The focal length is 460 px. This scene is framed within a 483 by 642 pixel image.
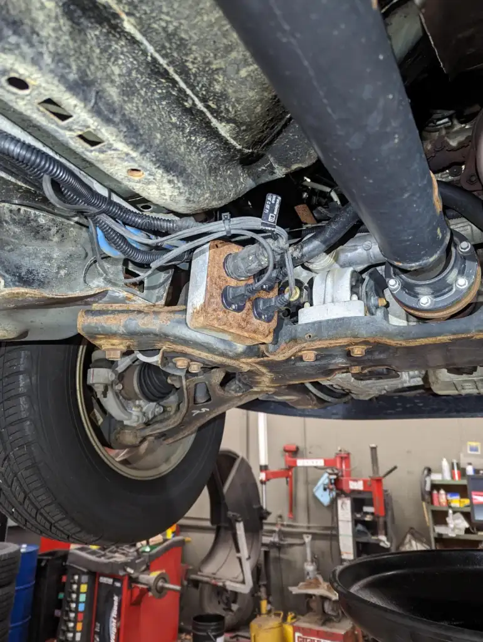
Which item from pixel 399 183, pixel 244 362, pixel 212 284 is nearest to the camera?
pixel 399 183

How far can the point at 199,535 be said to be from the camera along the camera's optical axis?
507 centimetres

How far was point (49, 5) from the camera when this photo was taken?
42cm

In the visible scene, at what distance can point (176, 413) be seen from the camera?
1.39m

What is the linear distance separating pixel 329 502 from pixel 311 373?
3698 millimetres

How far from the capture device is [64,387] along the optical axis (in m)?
1.18

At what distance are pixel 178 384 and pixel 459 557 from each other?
93 centimetres

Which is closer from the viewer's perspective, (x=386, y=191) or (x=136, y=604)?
(x=386, y=191)

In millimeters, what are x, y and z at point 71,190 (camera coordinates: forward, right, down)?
(656, -242, -184)

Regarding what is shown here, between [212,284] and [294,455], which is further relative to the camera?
[294,455]

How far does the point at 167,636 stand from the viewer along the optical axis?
11.2ft

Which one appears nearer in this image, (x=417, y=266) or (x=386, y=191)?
(x=386, y=191)

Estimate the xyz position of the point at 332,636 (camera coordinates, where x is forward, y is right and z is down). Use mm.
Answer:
(2877, 564, 1960)

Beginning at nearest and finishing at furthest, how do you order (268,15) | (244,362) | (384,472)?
1. (268,15)
2. (244,362)
3. (384,472)

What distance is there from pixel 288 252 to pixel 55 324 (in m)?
0.55

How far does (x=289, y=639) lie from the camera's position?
126 inches

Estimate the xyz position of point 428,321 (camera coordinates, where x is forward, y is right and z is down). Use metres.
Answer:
(0.83, 0.34, 0.00)

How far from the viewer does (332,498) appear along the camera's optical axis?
430 centimetres

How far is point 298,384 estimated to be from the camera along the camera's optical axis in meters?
1.39

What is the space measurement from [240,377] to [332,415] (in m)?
0.86

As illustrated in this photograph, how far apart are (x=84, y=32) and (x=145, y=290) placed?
1.76 ft

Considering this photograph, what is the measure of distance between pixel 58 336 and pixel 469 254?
0.87 m

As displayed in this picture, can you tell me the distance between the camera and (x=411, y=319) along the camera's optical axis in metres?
0.85
